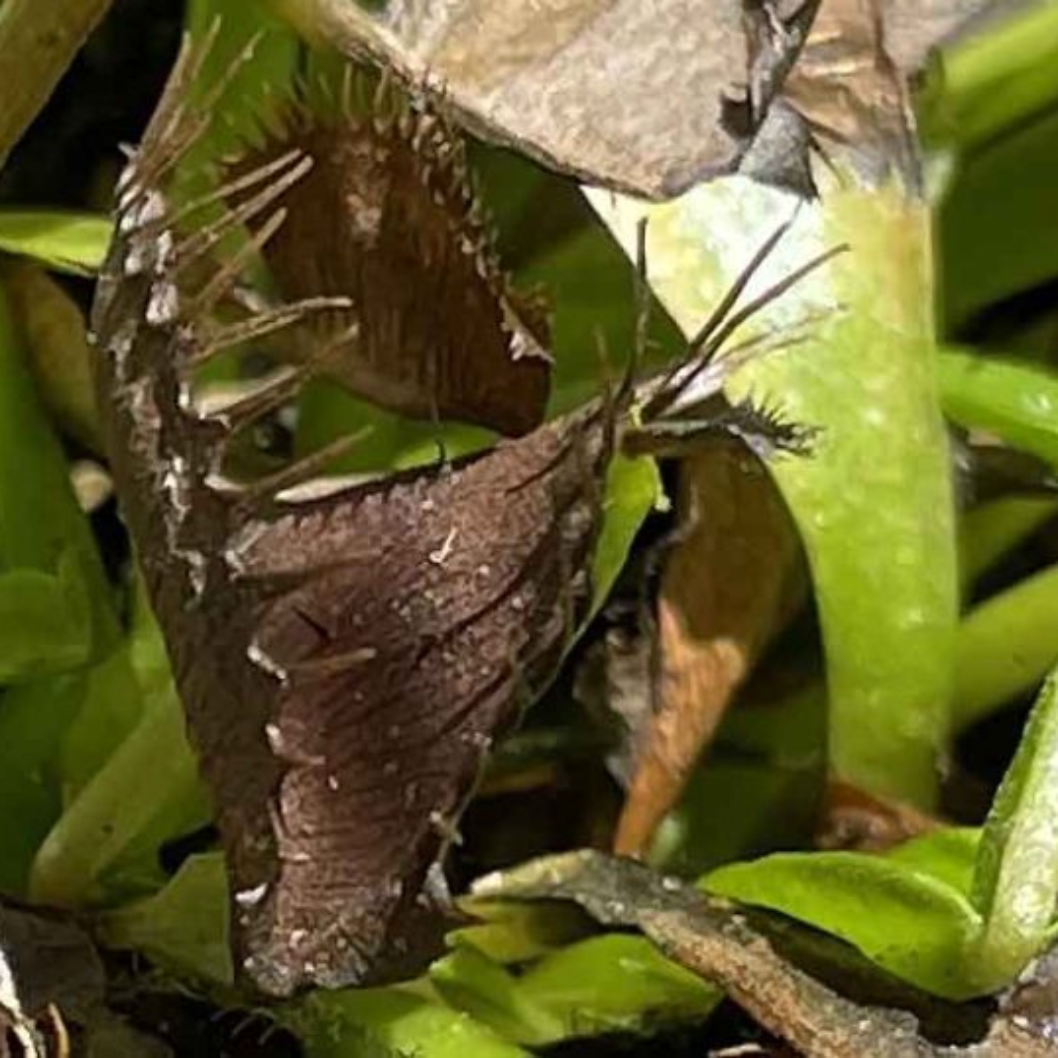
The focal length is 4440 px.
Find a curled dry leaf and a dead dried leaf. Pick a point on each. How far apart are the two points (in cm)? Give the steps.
Curled dry leaf: at (327, 606), depth ≈ 10.8 cm
Dead dried leaf: at (710, 624), depth ≈ 12.4 cm
Offset in the image plane ≈ 1.0 cm
Depth offset = 12.4 - 10.8 = 1.6 cm
Straight-line distance = √(offset in the image plane² + depth offset²) = √(1.0² + 1.6²) = 1.9 cm
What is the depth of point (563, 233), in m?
0.132
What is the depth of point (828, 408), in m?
0.121
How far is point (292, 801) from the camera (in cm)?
10.8
